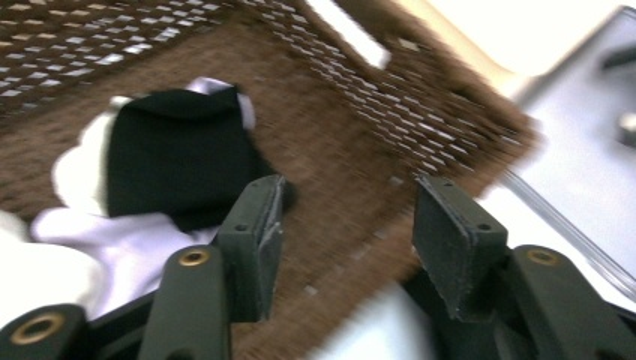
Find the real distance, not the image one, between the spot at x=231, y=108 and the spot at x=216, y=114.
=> 1.0cm
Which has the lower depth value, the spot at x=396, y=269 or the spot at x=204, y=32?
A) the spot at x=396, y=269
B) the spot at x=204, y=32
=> A
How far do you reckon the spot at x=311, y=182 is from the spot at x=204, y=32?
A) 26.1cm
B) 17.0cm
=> B
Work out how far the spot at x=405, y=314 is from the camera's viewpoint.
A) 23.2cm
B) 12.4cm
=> A
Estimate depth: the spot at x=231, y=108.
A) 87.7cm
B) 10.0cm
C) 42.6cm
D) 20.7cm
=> D
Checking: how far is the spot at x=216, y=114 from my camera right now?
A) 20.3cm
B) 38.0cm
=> A
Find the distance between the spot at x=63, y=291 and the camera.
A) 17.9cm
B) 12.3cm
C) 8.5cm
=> A
